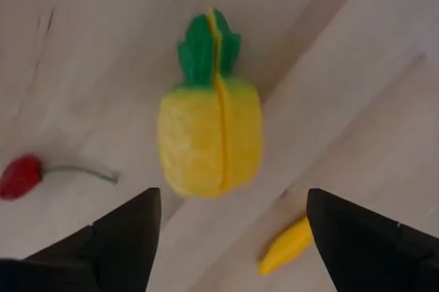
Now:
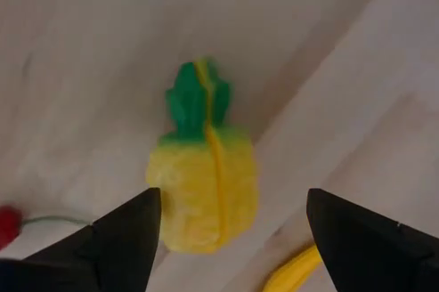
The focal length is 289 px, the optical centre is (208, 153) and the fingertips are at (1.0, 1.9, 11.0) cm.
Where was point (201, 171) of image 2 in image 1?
[207, 117]
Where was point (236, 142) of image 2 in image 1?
[242, 91]
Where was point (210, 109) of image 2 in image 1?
[219, 58]
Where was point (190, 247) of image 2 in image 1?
[196, 190]
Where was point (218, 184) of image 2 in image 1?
[223, 129]
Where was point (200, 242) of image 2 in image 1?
[205, 184]
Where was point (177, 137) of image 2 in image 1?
[186, 84]
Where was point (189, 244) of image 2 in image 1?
[195, 185]
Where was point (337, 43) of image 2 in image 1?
[344, 3]
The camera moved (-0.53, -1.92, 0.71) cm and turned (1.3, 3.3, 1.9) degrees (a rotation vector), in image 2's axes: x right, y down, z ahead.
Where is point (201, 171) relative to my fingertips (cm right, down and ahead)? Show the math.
Same point in image 1: (207, 117)
Lens distortion: small
With the camera's turn undone = (207, 117) rotated by (-1.3, -3.3, -1.9) degrees = (189, 124)
Shift in y = 124 - 171 = -47 px
Pixels from centre = 124 - 153 = -29 px
Depth = (focal length * move down - pixels from centre * move ahead) / shift = (289 * (-1.92) - (-29) * 0.71) / (-47) = (-554.88 - (-20.59)) / (-47) = -534.29 / (-47) = 11.4 cm
Right of the camera = (x - centre x) * depth / focal length = (201 - 208) * 11.4 / 289 = -0.3 cm
Down from the camera = (y - centre y) * depth / focal length = (171 - 153) * 11.4 / 289 = 0.7 cm
Offset = (right, down, depth) - fingertips = (-0.3, 0.7, 11.4) - (1.0, 1.9, 11.0) = (-1.3, -1.2, 0.4) cm
Between the fingers? maybe
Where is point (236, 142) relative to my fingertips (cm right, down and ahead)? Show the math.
Same point in image 1: (242, 91)
Lens distortion: small
With the camera's turn undone = (242, 91) rotated by (-1.3, -3.3, -1.9) degrees = (223, 97)
Shift in y = 97 - 142 = -45 px
Pixels from centre = 97 - 153 = -56 px
Depth = (focal length * move down - pixels from centre * move ahead) / shift = (289 * (-1.92) - (-56) * 0.71) / (-45) = (-554.88 - (-39.76)) / (-45) = -515.12 / (-45) = 11.4 cm
Right of the camera = (x - centre x) * depth / focal length = (236 - 208) * 11.4 / 289 = 1.1 cm
Down from the camera = (y - centre y) * depth / focal length = (142 - 153) * 11.4 / 289 = -0.4 cm
Offset = (right, down, depth) - fingertips = (1.1, -0.4, 11.4) - (1.0, 1.9, 11.0) = (0.1, -2.3, 0.4) cm
Between the fingers? no
